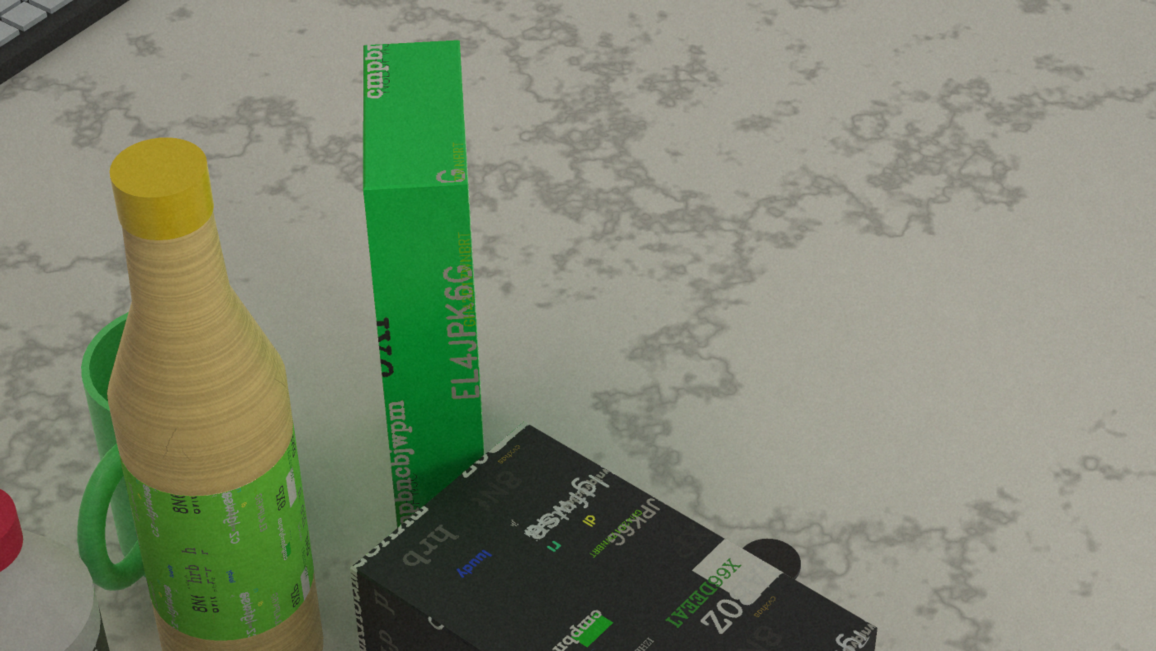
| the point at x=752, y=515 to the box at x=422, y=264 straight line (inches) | 7.7 |
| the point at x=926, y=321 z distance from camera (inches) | 38.3 |
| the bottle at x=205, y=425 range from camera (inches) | 28.6 |
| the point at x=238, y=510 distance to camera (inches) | 29.6 |
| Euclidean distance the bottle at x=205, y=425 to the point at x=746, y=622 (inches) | 7.8 |
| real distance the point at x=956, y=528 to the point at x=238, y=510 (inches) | 11.7 |
